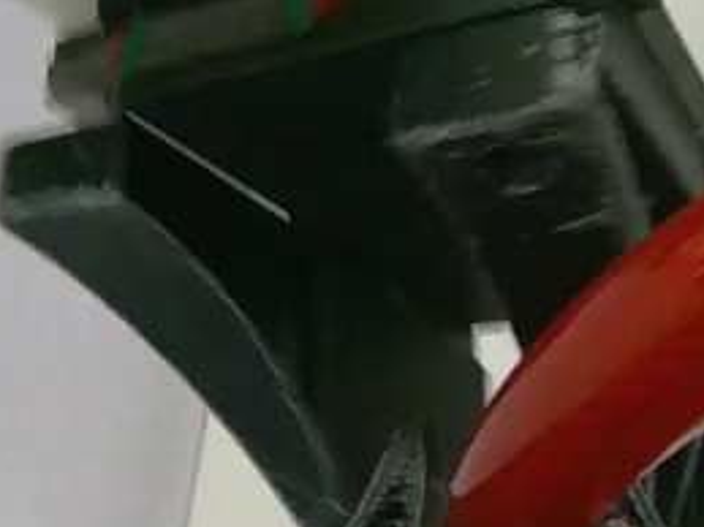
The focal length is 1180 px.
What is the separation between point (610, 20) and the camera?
0.120 metres

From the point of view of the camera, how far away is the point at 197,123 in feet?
0.483

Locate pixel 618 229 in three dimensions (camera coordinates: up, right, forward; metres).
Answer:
(0.004, 0.030, 0.131)

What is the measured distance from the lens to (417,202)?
0.161 meters

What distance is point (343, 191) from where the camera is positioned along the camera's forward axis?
0.160m

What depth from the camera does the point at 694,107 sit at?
0.482 ft

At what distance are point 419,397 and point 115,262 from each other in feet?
0.193

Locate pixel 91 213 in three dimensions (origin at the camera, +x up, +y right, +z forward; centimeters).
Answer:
(0.6, -3.0, 14.6)

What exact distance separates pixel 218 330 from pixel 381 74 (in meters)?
0.045

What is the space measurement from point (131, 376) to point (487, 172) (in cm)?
71.1

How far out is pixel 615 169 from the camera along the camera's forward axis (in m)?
0.123

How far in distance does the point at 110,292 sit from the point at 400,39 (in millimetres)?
56

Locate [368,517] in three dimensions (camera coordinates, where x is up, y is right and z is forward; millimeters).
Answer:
(-23, 2, 108)

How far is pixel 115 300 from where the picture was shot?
161 mm

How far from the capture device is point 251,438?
17.4 cm

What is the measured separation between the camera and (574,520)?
9.4cm

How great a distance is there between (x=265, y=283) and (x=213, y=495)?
2.043ft
